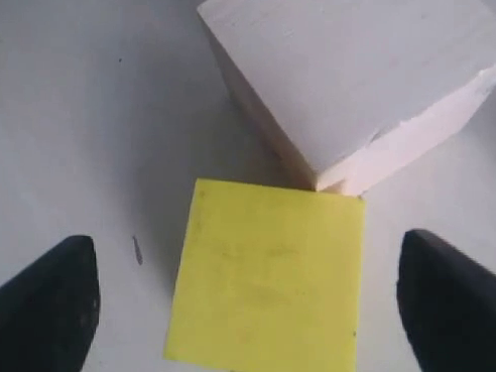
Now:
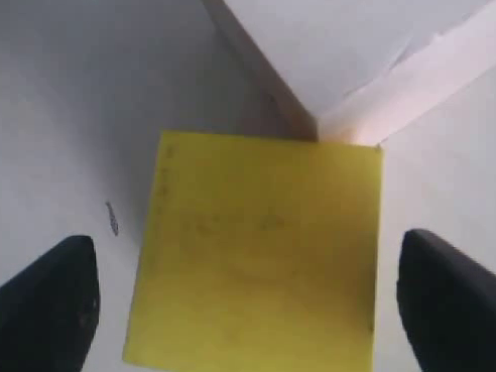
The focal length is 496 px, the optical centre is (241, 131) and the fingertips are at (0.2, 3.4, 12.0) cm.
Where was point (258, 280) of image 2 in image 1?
[270, 296]
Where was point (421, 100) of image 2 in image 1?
[393, 163]
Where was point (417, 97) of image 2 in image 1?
[390, 161]
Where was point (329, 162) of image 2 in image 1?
[325, 207]
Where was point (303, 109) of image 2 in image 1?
[308, 167]
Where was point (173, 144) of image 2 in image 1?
[205, 189]
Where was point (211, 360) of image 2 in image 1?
[232, 357]
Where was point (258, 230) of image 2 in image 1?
[271, 257]
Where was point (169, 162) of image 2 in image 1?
[202, 203]
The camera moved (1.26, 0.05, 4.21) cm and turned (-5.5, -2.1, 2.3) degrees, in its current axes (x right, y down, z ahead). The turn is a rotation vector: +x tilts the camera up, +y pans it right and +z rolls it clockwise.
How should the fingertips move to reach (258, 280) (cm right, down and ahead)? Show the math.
Match in image 1: (270, 296)
Lens distortion: small
Without the rotation = (270, 296) rotated by (5.5, 2.1, -2.3) degrees = (293, 243)
Shift in y = 243 - 280 = -37 px
Pixels from centre = 243 - 131 = 112 px
Depth = (focal length × move down - pixels from centre × move ahead) / shift = (496 × 0.05 - 112 × 4.21) / (-37) = (24.8 - 471.52) / (-37) = -446.72 / (-37) = 12.1 cm
Right of the camera = (x - centre x) × depth / focal length = (258 - 241) × 12.1 / 496 = 0.4 cm
Down from the camera = (y - centre y) × depth / focal length = (280 - 131) × 12.1 / 496 = 3.6 cm
From the fingertips = (right, down, depth) - fingertips = (0.4, 3.6, 12.1) - (0.2, 3.4, 12.0) = (0.2, 0.2, 0.1) cm
Between the fingers? yes
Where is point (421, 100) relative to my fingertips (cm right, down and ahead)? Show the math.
Match in image 1: (393, 163)
Lens distortion: small
Without the rotation = (393, 163) rotated by (5.5, 2.1, -2.3) degrees = (413, 109)
Shift in y = 109 - 100 = 9 px, too small to triangulate
Depth ≈ 15.9 cm
Right of the camera = (x - centre x) × depth / focal length = (421 - 241) × 15.9 / 496 = 5.8 cm
Down from the camera = (y - centre y) × depth / focal length = (100 - 131) × 15.9 / 496 = -1.0 cm
From the fingertips = (right, down, depth) - fingertips = (5.8, -1.0, 15.9) - (0.2, 3.4, 12.0) = (5.6, -4.4, 3.9) cm
Between the fingers? no
